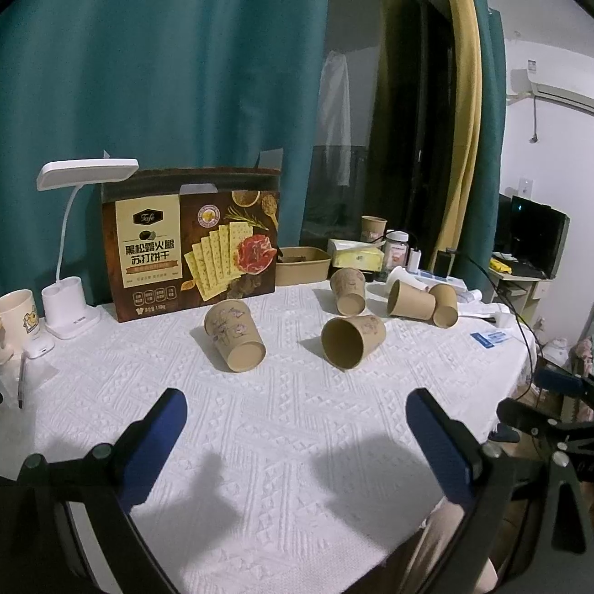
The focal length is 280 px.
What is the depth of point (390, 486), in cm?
22.4
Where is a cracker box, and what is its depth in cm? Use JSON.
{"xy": [180, 248], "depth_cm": 44.8}
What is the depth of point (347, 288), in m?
0.52
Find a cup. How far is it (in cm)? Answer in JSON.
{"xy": [230, 328], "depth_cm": 35.7}
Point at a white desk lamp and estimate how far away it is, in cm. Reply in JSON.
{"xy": [68, 316], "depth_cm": 38.3}
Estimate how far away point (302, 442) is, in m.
0.27
